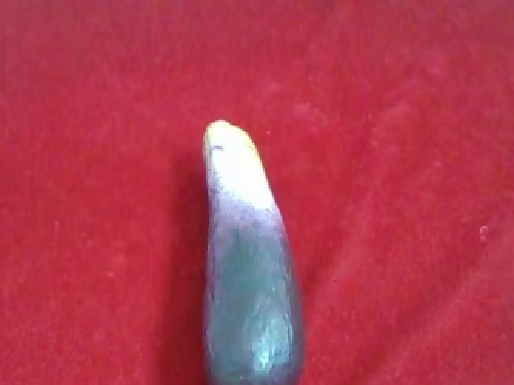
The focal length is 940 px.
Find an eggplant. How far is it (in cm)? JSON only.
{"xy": [248, 277], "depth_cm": 38.8}
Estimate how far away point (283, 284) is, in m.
0.39
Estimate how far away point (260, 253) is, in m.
0.40
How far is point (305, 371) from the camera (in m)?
0.41
